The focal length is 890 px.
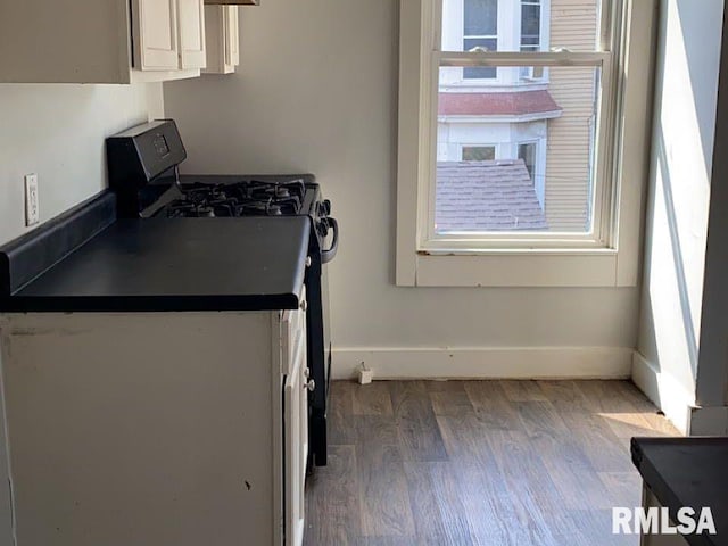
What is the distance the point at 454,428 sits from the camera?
3277mm

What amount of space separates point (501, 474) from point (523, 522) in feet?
1.02

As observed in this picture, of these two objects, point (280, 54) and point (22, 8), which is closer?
point (22, 8)

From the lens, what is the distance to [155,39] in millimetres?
1937

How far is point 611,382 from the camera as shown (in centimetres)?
377

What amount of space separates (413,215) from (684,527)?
273cm

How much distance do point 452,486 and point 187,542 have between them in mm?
1208

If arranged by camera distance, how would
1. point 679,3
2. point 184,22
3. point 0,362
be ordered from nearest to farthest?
point 0,362
point 184,22
point 679,3

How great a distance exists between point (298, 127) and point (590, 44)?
124cm

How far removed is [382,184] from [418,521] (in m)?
1.50

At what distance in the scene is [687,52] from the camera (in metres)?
3.23

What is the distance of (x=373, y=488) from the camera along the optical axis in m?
2.81

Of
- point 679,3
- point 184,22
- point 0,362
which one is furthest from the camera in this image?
point 679,3

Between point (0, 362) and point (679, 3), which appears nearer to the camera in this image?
point (0, 362)

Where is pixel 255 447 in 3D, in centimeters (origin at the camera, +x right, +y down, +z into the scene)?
(-22, 35, 178)

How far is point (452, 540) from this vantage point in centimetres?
251

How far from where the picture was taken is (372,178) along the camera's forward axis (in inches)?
143

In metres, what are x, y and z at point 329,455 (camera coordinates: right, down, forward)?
(-0.12, 0.62, 3.03)

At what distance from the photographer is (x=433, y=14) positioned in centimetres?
355

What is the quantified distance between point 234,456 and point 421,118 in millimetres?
2122

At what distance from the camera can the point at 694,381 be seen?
3209mm

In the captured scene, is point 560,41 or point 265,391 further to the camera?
point 560,41

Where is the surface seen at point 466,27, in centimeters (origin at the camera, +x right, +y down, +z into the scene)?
(41, -98, 358)
